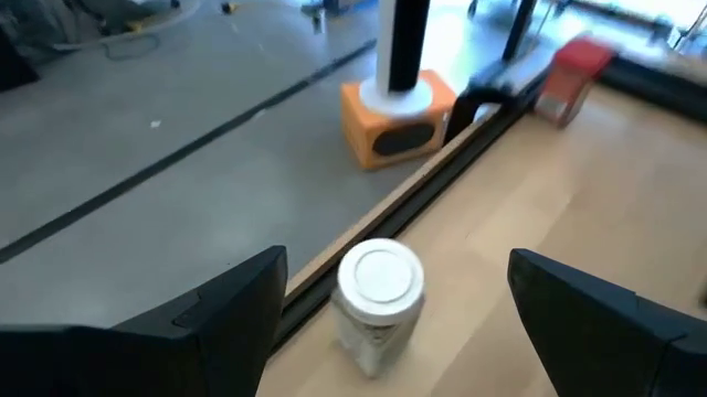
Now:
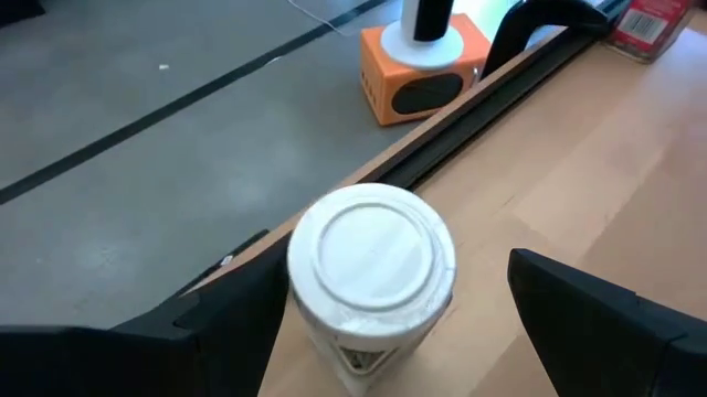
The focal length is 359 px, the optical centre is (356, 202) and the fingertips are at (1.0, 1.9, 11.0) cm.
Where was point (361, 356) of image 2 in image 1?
[376, 333]
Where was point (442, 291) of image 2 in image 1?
[418, 291]
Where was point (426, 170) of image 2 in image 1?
[406, 220]
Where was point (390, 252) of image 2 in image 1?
[390, 274]
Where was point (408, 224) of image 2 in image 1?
[398, 260]
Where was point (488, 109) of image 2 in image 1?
[449, 171]
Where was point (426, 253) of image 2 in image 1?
[409, 273]
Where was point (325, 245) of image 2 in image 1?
[357, 273]
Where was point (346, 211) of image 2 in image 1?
[366, 255]
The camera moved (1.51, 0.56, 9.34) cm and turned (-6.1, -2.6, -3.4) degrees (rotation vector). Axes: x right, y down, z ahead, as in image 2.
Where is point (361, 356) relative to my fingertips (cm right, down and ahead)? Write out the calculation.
Match in image 1: (376, 333)
Lens distortion: small
With the camera's turn undone = (376, 333) rotated by (6.1, 2.6, 3.4) degrees = (385, 293)
Parallax in y = 293 - 356 = -63 px
Pixels from centre = 293 - 202 = 91 px
Depth = (focal length * move down - pixels from centre * move ahead) / parallax = (359 * 0.56 - 91 * 9.34) / (-63) = (201.04 - 849.94) / (-63) = -648.9 / (-63) = 10.3 cm
Right of the camera = (x - centre x) * depth / focal length = (361 - 356) * 10.3 / 359 = 0.1 cm
Down from the camera = (y - centre y) * depth / focal length = (356 - 202) * 10.3 / 359 = 4.4 cm
From the fingertips = (right, down, depth) - fingertips = (0.1, 4.4, 10.3) - (1.0, 1.9, 11.0) = (-0.9, 2.5, -0.7) cm
Would closing now pinch that exact spot? no
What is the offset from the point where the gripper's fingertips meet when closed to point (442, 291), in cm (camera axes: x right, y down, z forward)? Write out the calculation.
Match in image 1: (418, 291)
Lens distortion: small
With the camera's turn undone = (418, 291) rotated by (6.1, 2.6, 3.4) degrees = (429, 256)
Parallax in y = 256 - 291 = -35 px
Pixels from centre = 256 - 202 = 54 px
Depth = (focal length * move down - pixels from centre * move ahead) / parallax = (359 * 0.56 - 54 * 9.34) / (-35) = (201.04 - 504.36) / (-35) = -303.32 / (-35) = 8.7 cm
Right of the camera = (x - centre x) * depth / focal length = (442 - 356) * 8.7 / 359 = 2.1 cm
Down from the camera = (y - centre y) * depth / focal length = (291 - 202) * 8.7 / 359 = 2.2 cm
From the fingertips = (right, down, depth) - fingertips = (2.1, 2.2, 8.7) - (1.0, 1.9, 11.0) = (1.1, 0.3, -2.3) cm
Would closing now pinch that exact spot? yes
